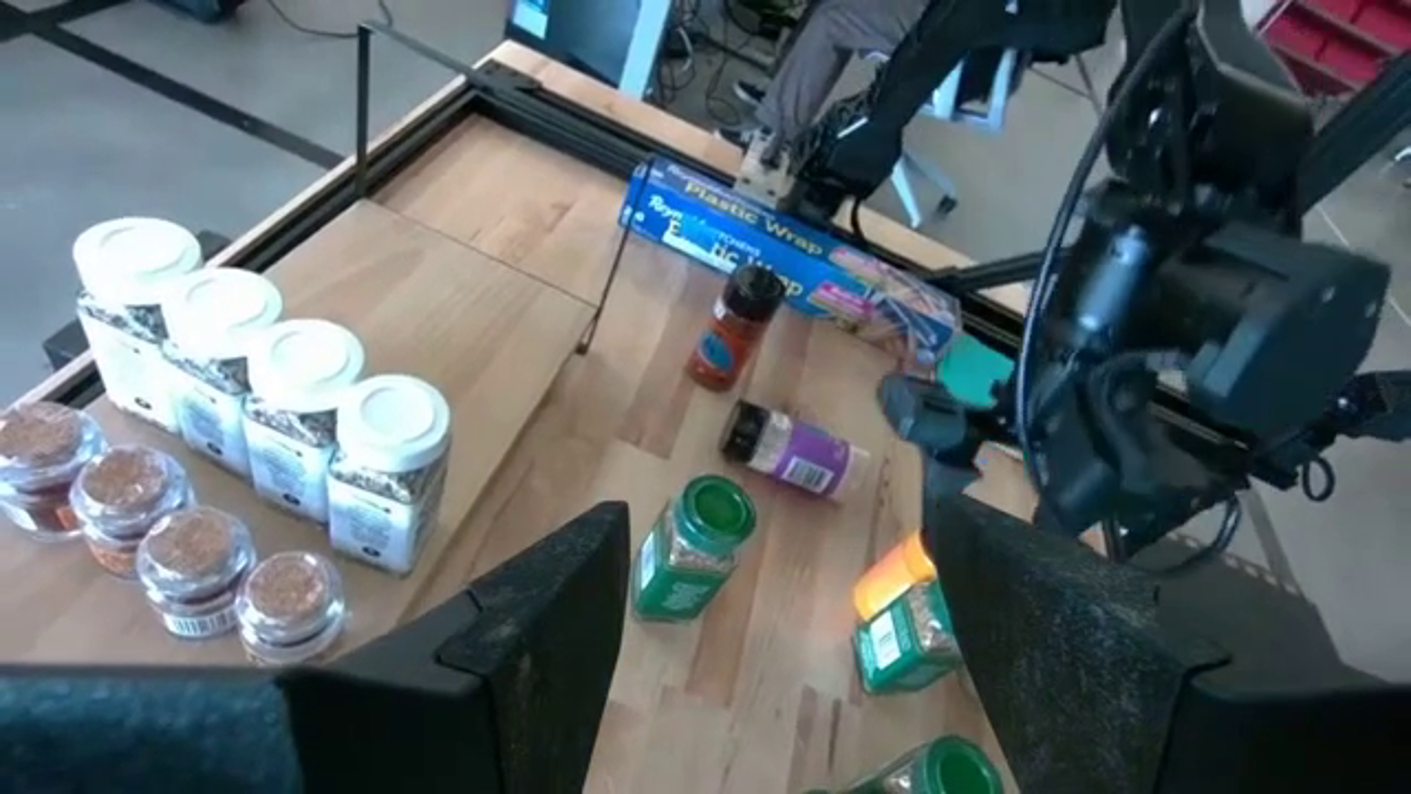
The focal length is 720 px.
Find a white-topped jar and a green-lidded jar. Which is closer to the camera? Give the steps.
White-topped jar: at (135, 254), depth: about 31.0 cm
Green-lidded jar: at (702, 528), depth: about 38.4 cm
Compare the depths: 31.0 < 38.4
Answer: white-topped jar
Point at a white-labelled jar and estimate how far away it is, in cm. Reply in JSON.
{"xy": [223, 307], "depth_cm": 30.8}
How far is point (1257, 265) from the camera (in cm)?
28.5
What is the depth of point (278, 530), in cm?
35.9
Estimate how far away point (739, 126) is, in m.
2.75
